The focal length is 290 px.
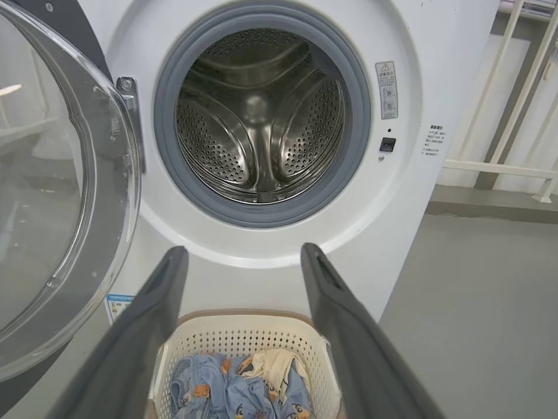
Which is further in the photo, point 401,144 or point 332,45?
point 401,144

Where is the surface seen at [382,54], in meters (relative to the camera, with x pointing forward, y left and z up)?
(0.392, -0.139, 0.208)

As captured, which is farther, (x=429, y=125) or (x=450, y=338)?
(x=450, y=338)

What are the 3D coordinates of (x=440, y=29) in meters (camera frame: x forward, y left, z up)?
(0.372, -0.207, 0.230)

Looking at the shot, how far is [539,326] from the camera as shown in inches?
31.67

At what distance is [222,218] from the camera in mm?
486

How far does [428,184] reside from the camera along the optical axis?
0.478 m

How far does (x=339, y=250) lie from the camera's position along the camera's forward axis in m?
0.520

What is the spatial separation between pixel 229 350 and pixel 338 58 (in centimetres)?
52.8

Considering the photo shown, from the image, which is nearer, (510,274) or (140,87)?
(140,87)

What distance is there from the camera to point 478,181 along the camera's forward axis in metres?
1.529

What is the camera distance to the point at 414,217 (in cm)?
50.3

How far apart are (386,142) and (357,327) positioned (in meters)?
0.427

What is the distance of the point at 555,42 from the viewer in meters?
1.051

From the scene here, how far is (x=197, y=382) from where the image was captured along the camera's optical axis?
0.430 m

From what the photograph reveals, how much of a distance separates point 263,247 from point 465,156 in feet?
4.289

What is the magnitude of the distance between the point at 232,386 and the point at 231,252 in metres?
0.215

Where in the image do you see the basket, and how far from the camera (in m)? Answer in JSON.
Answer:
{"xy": [242, 341], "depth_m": 0.545}
